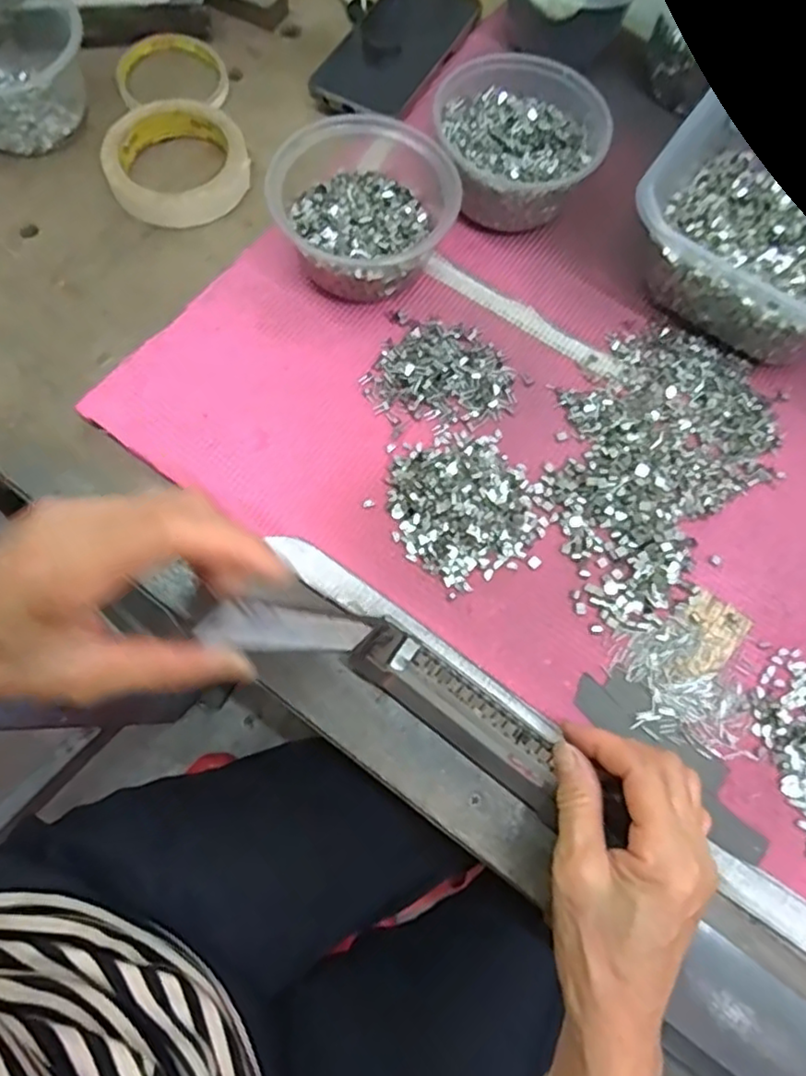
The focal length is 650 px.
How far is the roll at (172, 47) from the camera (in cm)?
50.4
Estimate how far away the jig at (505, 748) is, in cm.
34.9
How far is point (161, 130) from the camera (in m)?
0.459
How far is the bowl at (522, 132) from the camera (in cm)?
45.4
